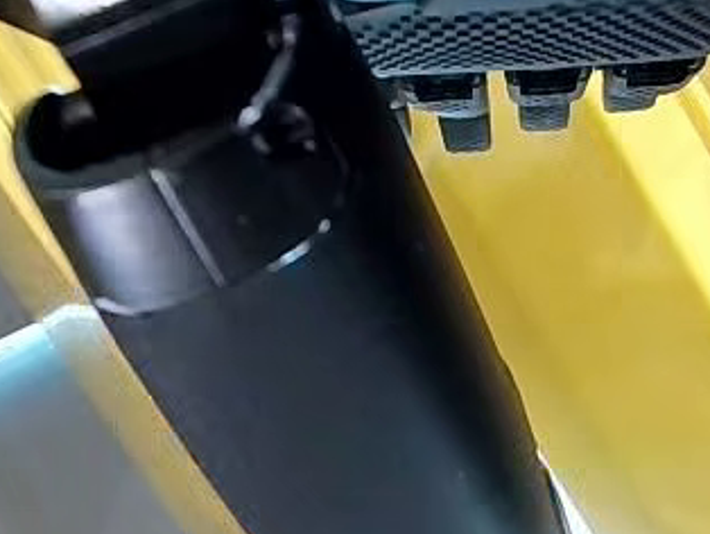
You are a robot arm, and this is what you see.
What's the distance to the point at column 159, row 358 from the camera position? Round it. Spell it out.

Seven centimetres.

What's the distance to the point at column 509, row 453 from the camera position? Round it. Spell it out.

Eight centimetres.

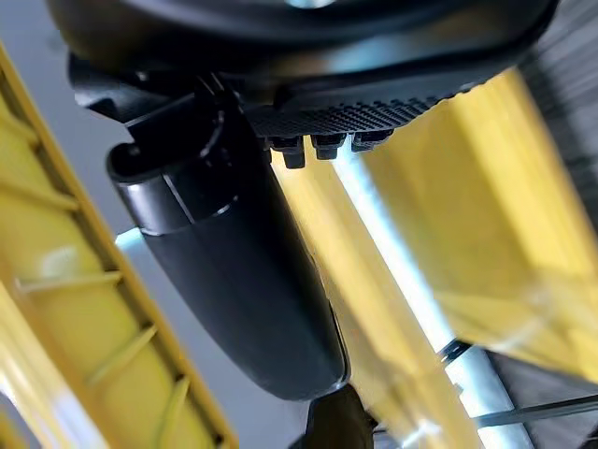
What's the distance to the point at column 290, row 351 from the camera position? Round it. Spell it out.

Nine centimetres.

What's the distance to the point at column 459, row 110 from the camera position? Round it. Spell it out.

Sixty-one centimetres.

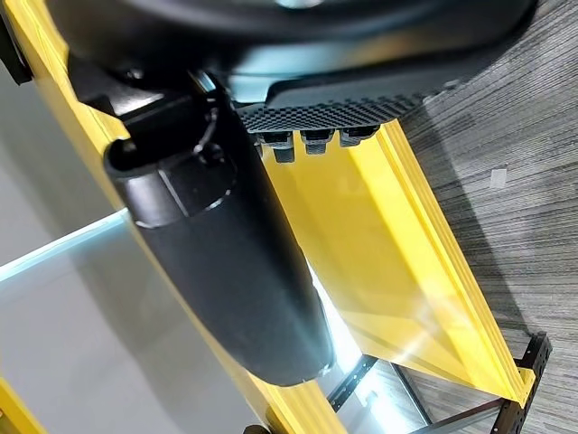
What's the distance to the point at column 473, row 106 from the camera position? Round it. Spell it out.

Fifty-seven centimetres.

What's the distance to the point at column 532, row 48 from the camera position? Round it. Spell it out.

Forty-seven centimetres.

